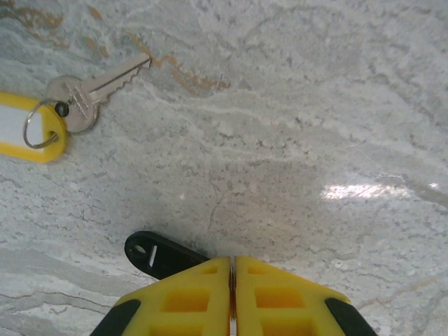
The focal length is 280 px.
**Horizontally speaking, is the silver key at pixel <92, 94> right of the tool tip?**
no

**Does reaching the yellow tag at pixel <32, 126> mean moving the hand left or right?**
I'd say left.

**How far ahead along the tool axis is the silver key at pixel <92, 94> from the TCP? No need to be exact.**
Around 2 cm forward.

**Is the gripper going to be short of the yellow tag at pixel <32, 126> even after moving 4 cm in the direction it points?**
no

